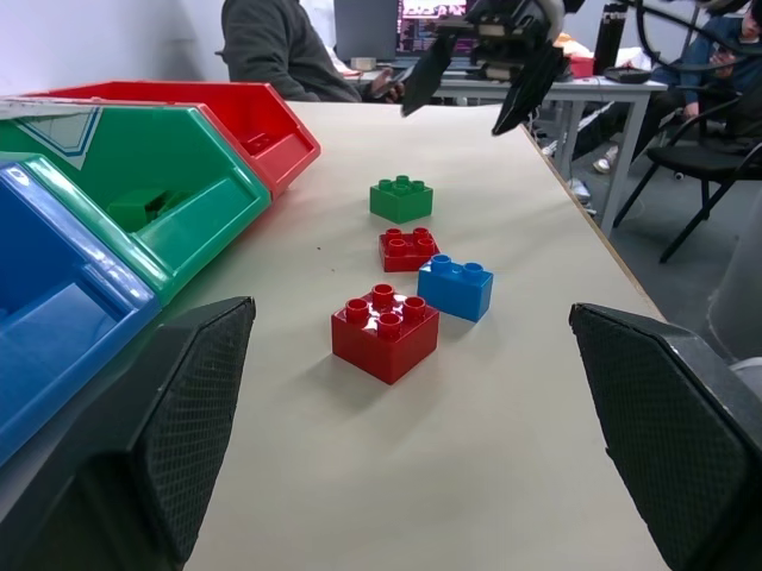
Query: If you stood where the camera is, facing the same way, which way, right or left, would you turn your head to look straight at the green bin at <157, 184>?
Result: left
Query: Which way should a virtual pan shift the view, left or right, so that the green bin at <157, 184> drifts toward the edge?
Result: right
